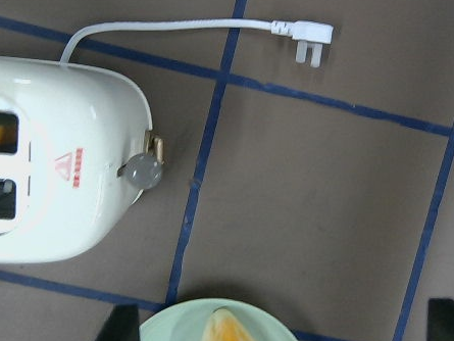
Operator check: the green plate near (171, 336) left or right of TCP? left
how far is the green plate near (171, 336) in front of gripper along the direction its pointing 11.3 inches
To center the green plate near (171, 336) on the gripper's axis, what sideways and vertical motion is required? 3.4 inches left, 6.4 inches down
